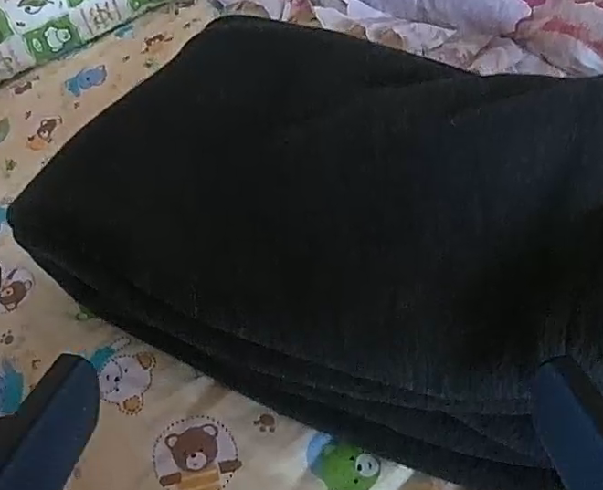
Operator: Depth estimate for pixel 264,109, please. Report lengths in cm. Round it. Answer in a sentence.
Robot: It's about 21 centimeters away.
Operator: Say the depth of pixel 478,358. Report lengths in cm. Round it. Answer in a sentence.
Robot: I'd estimate 14 centimeters.
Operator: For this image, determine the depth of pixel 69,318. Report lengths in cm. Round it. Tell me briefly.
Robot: 23 centimeters, roughly.
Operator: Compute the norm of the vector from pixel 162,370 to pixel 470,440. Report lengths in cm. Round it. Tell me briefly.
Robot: roughly 12 centimeters
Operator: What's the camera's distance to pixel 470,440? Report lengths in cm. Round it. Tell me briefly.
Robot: Depth: 16 centimeters.
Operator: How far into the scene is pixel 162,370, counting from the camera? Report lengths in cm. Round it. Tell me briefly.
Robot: About 21 centimeters from the camera.
